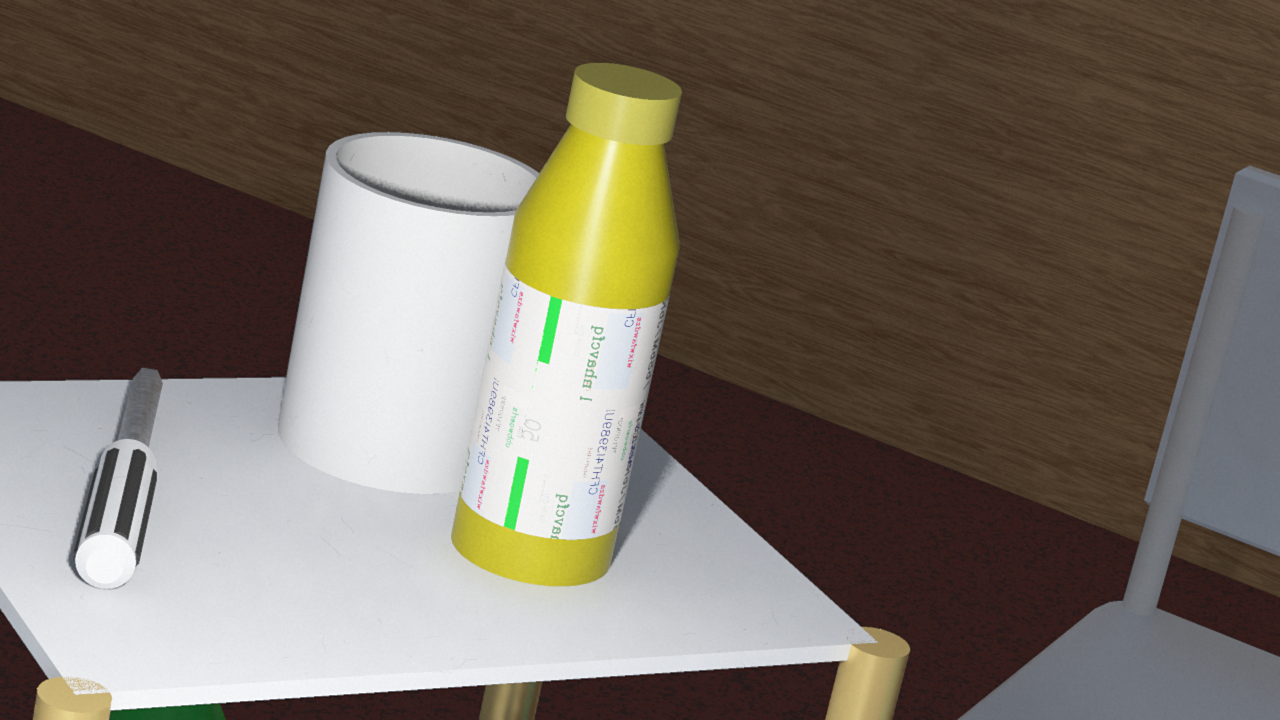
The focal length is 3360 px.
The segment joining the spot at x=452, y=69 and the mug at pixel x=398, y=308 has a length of 357 cm.
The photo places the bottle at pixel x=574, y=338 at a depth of 93 cm.
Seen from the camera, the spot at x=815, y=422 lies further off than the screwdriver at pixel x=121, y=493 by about 343 cm.
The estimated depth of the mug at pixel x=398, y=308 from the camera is 97 cm.
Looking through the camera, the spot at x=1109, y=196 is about 410 cm away.
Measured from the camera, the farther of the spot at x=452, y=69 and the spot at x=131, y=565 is the spot at x=452, y=69.
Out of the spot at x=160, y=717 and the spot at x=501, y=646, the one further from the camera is the spot at x=160, y=717.
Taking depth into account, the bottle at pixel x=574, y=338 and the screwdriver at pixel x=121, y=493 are 13 cm apart.
